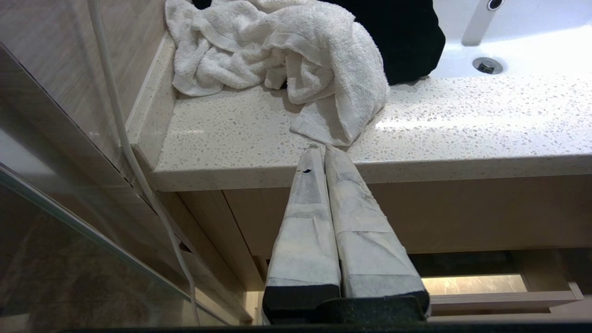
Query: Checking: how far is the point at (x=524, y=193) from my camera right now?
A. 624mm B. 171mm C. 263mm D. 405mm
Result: D
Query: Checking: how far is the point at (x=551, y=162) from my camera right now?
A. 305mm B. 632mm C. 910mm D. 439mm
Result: A
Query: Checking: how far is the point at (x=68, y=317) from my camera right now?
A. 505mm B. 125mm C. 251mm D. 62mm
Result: C
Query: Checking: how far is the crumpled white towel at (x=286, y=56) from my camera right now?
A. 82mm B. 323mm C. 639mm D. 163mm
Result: B
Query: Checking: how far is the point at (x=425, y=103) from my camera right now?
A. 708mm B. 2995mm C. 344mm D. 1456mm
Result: C
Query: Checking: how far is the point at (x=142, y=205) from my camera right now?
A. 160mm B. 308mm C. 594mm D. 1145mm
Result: B
